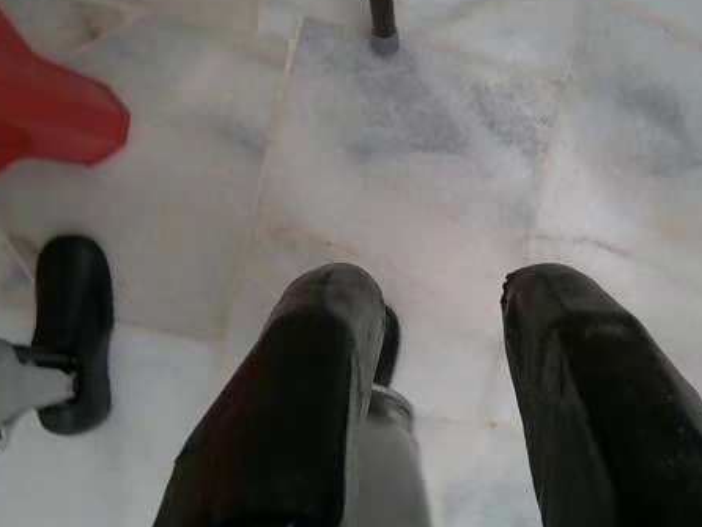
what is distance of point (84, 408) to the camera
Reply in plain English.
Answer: About 60.9 cm.
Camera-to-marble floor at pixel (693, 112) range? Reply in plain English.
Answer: About 59.2 cm.
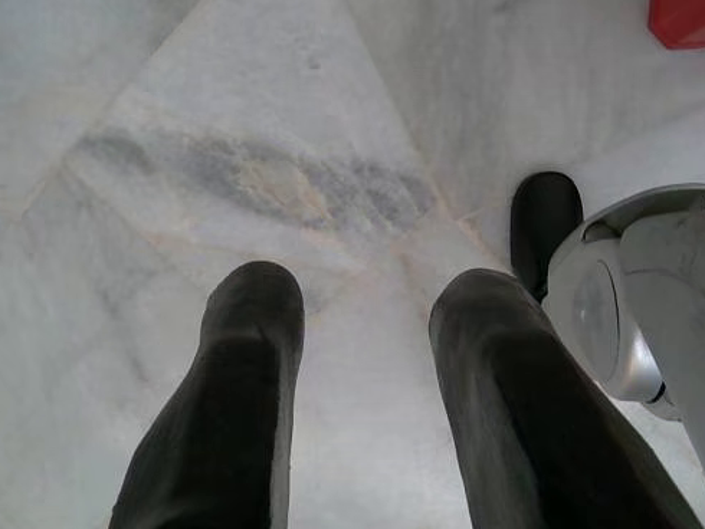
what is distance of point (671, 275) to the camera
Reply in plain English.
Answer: About 21.2 cm.
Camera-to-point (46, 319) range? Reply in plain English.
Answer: About 65.6 cm.
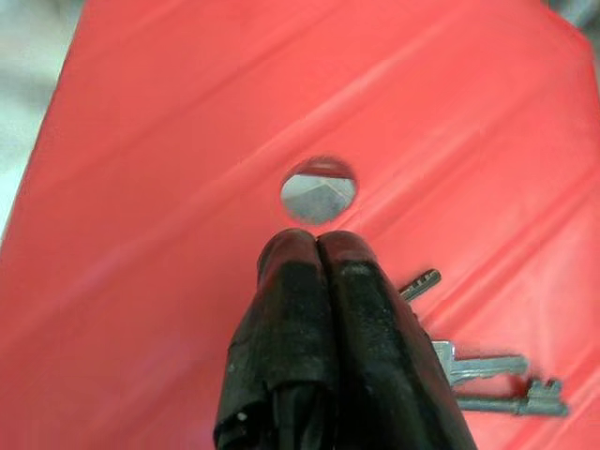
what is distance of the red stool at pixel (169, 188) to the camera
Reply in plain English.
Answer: About 14.7 cm.
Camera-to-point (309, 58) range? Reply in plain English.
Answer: About 16.5 cm.
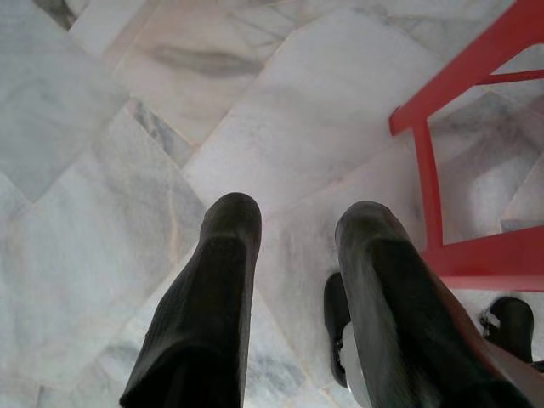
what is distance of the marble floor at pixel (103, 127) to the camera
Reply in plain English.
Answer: About 72.8 cm.
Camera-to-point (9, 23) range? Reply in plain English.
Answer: About 81.3 cm.
